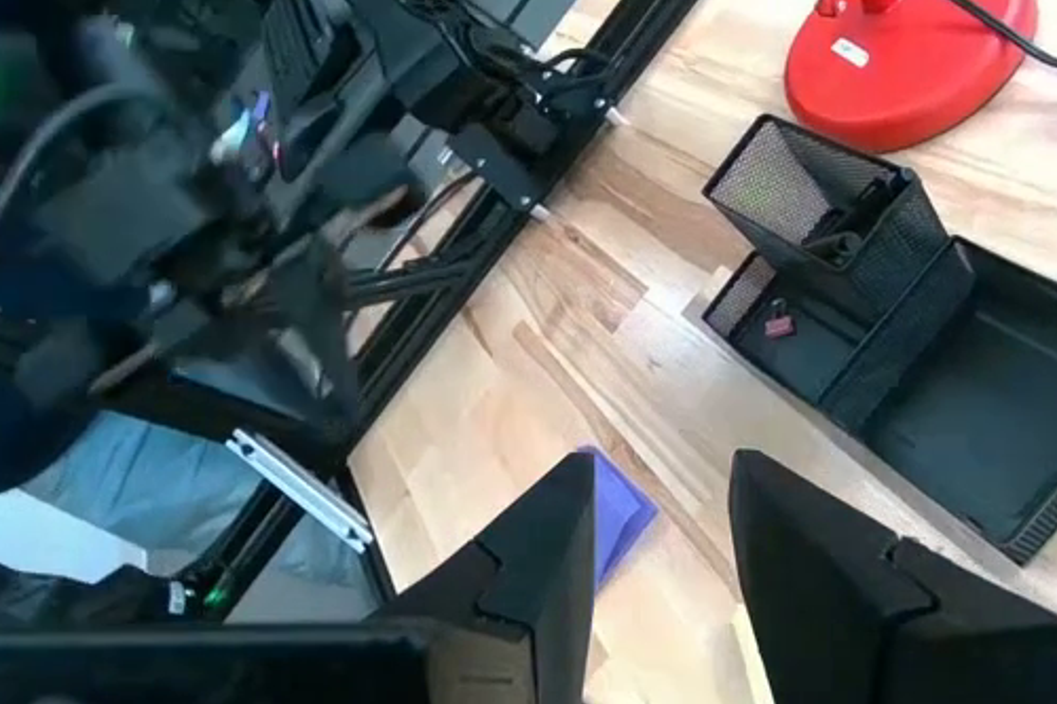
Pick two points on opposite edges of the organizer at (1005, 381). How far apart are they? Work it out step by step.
Physical span ≈ 10.8 cm
Opposite edges: (842, 427), (977, 246)
Apparent span = √((977 - 842)² + (427 - 246)²) = 226 px
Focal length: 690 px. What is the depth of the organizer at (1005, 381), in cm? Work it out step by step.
Distance = focal length · physical span / apparent span = 690 · 10.8 / 226 = 33.0 cm
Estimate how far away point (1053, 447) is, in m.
0.307
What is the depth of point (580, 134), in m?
0.616
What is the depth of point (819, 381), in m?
0.390
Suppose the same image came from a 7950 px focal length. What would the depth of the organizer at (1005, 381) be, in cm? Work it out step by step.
Distance = focal length · physical span / apparent span = 7950 · 10.8 / 226 = 379.9 cm
